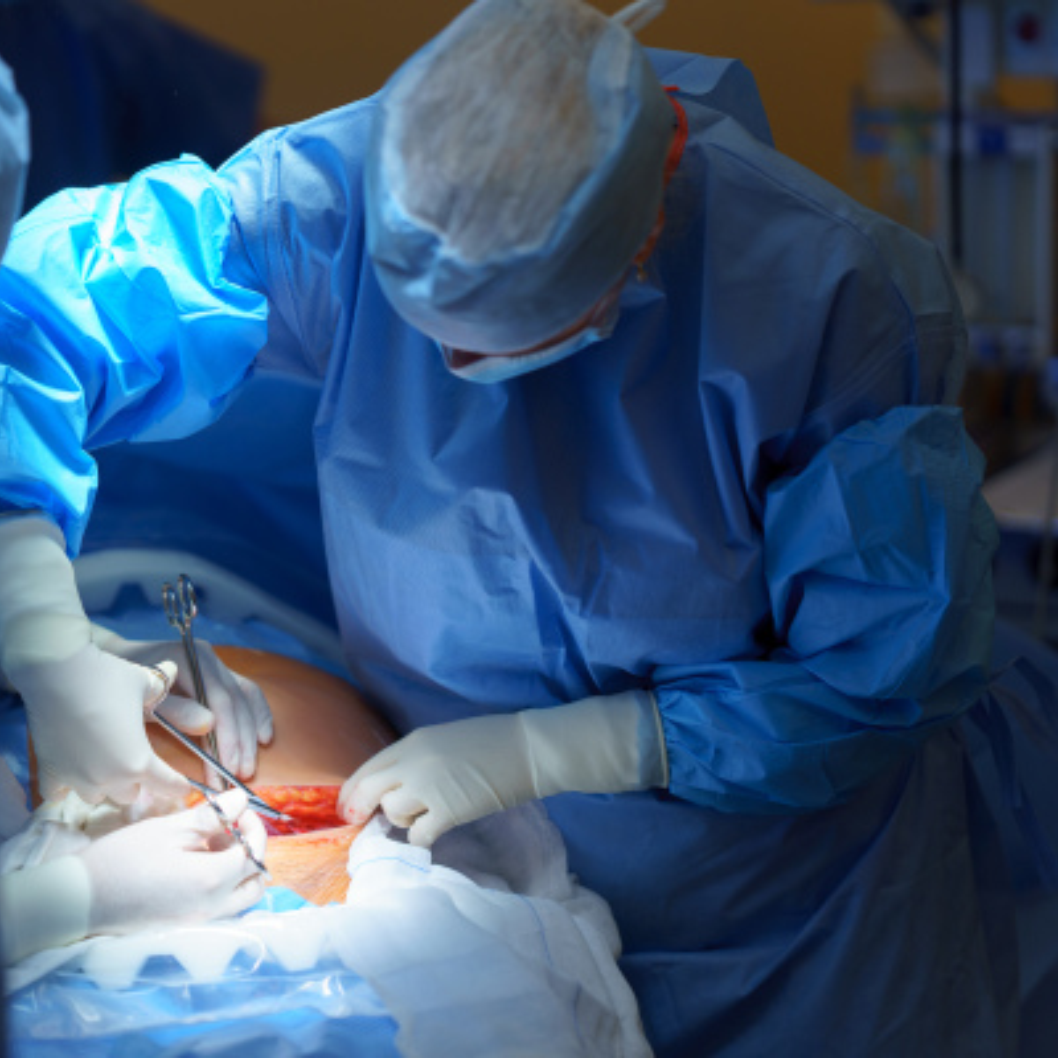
As the crow flies, the surgical face mask @ x=527, y=358 to the blue surgical gown @ x=588, y=540 is 0.18 metres.
